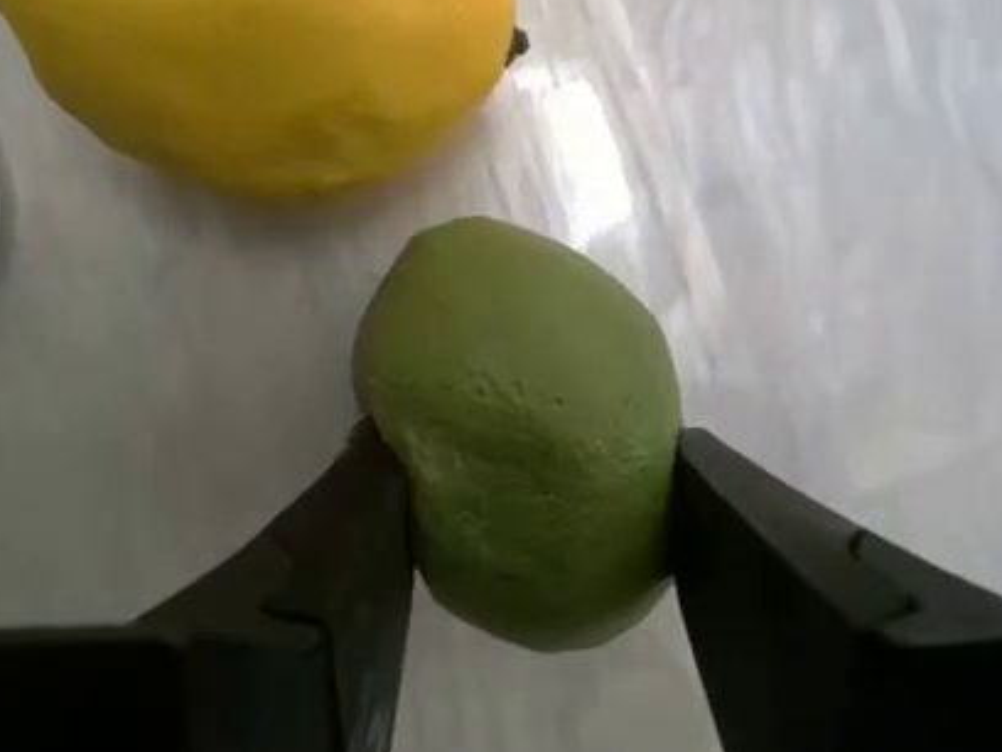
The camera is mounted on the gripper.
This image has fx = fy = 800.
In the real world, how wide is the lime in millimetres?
35

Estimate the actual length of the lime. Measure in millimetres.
56

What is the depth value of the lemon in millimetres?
90

